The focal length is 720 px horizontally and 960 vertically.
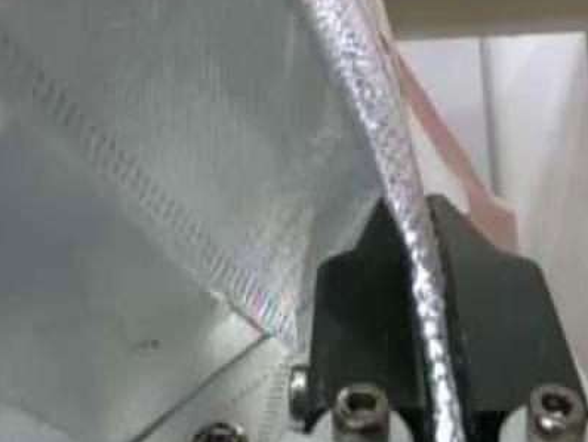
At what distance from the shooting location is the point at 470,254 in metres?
0.126

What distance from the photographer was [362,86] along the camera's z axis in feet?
0.422

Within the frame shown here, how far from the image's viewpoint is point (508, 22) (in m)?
0.558

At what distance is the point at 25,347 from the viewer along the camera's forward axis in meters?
0.255

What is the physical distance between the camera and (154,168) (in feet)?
0.733

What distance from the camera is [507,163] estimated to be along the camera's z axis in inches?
62.08
